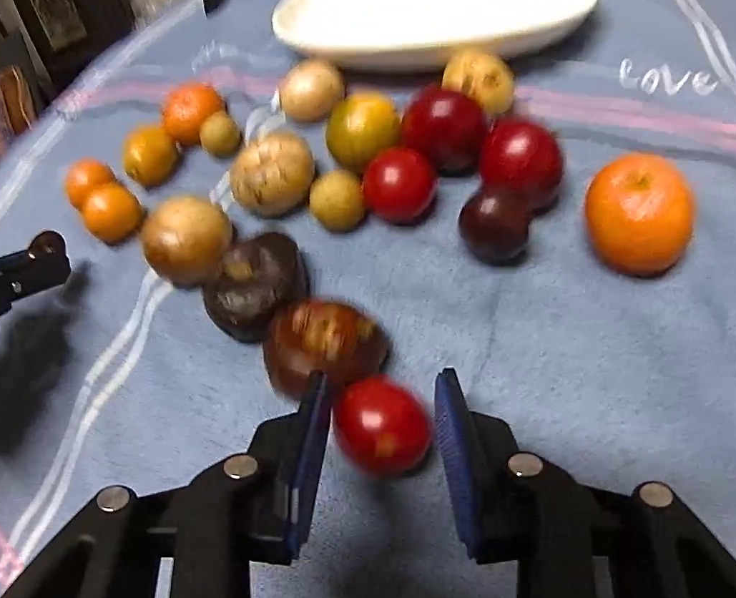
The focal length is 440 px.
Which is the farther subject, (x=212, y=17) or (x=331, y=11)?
(x=212, y=17)

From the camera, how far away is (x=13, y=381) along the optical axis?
19.9 centimetres

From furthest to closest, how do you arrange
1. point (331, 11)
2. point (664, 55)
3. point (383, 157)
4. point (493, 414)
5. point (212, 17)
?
1. point (212, 17)
2. point (331, 11)
3. point (664, 55)
4. point (383, 157)
5. point (493, 414)

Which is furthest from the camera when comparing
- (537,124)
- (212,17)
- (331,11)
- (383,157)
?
(212,17)

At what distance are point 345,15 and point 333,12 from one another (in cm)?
1.2

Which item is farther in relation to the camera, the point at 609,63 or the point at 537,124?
the point at 609,63

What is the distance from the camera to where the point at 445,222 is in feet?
0.62

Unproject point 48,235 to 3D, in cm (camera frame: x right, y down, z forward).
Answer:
(-18.7, -3.3, 20.5)

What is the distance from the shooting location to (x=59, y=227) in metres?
0.27

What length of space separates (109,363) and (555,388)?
0.20 m

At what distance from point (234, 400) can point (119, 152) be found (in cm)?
25.4

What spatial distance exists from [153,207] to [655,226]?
0.27 meters

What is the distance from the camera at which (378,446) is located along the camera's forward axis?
4.44 inches

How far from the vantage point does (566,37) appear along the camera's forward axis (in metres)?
0.25

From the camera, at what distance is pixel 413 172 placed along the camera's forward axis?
0.585 ft

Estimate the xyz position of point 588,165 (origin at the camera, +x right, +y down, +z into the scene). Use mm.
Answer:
(105, -63, 184)

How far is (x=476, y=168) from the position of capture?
0.660 feet

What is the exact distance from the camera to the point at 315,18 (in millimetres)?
321

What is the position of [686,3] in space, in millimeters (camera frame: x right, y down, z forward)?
(275, -251, 239)

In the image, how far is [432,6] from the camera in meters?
0.31

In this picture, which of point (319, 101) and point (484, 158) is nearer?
point (484, 158)

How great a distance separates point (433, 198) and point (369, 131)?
0.141 ft

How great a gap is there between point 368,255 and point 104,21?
5.422 feet
